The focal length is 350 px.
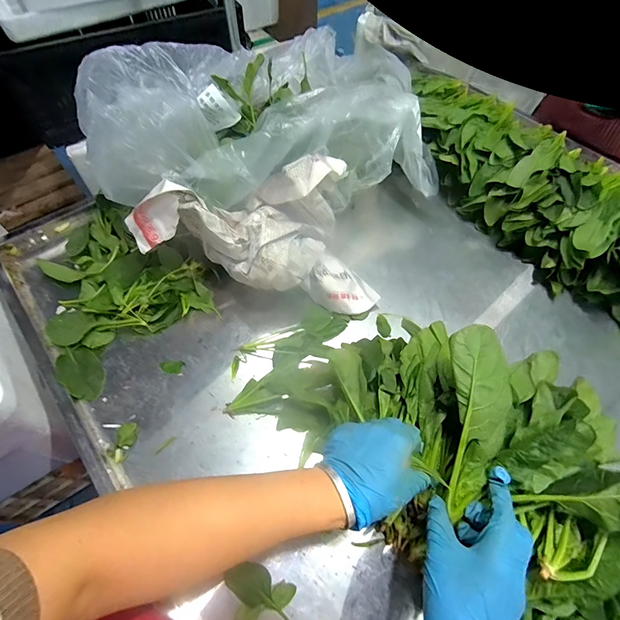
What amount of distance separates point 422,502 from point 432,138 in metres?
0.608

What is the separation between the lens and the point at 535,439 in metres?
0.334

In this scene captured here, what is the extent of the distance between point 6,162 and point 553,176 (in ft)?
8.009

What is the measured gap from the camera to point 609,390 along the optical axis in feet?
1.651

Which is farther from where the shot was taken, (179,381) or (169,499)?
(179,381)

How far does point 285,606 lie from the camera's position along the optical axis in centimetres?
37.1

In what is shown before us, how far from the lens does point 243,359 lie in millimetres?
516

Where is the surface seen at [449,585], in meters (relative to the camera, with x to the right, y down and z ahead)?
(0.110, 0.218, 0.279)

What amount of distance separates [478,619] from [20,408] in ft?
1.837

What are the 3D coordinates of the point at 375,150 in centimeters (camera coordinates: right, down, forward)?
(11.1, -27.0, 60.0)

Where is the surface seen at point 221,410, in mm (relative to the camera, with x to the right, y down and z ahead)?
(-120, 136, 478)

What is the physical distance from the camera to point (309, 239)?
0.503 m

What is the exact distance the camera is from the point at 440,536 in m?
0.311

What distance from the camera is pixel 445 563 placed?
0.293m

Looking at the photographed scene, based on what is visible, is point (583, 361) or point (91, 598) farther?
point (583, 361)

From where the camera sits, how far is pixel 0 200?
5.603ft

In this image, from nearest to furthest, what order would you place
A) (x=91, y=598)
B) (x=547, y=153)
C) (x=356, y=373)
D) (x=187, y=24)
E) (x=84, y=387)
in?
(x=91, y=598) → (x=356, y=373) → (x=84, y=387) → (x=547, y=153) → (x=187, y=24)

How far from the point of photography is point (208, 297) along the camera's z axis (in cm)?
56.7

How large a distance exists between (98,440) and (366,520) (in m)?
0.353

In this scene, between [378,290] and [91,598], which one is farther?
[378,290]

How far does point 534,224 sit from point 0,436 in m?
0.844

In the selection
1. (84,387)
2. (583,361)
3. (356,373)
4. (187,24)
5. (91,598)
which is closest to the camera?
(91,598)

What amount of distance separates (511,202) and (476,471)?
45.2 cm
